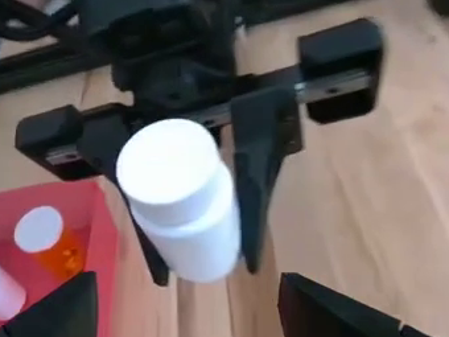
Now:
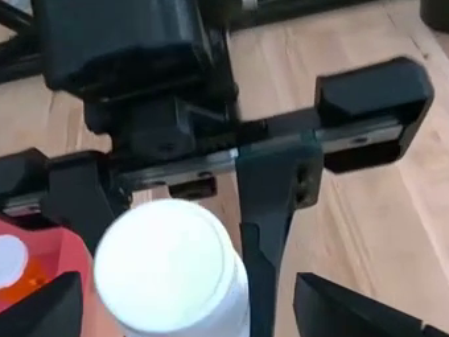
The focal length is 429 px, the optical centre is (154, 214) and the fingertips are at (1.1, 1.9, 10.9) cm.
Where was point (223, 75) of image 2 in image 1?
[223, 41]
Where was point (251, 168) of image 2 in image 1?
[241, 108]
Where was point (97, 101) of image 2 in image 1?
[122, 61]
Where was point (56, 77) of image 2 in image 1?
[90, 33]
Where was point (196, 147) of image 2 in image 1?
[199, 96]
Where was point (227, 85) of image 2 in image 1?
[227, 50]
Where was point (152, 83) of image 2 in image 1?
[163, 47]
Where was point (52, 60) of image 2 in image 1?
[87, 19]
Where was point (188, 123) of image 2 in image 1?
[191, 75]
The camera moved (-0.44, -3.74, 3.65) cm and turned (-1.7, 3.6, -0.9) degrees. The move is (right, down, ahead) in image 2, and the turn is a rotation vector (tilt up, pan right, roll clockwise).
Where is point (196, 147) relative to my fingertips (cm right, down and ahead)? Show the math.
Same point in image 1: (199, 96)
Lens distortion: small
Without the rotation = (199, 96) rotated by (1.7, -3.6, 0.9) degrees = (174, 83)
Parallax in y = 83 - 147 = -64 px
Pixels from centre = 83 - 214 = -131 px
Depth = (focal length * move down - pixels from centre * move ahead) / parallax = (429 * (-3.74) - (-131) * 3.65) / (-64) = (-1604.46 - (-478.15)) / (-64) = -1126.31 / (-64) = 17.6 cm
Right of the camera = (x - centre x) * depth / focal length = (196 - 154) * 17.6 / 429 = 1.7 cm
Down from the camera = (y - centre y) * depth / focal length = (147 - 214) * 17.6 / 429 = -2.7 cm
From the fingertips = (right, down, depth) - fingertips = (1.7, -2.7, 17.6) - (1.1, 1.9, 10.9) = (0.6, -4.6, 6.7) cm
Between the fingers? no
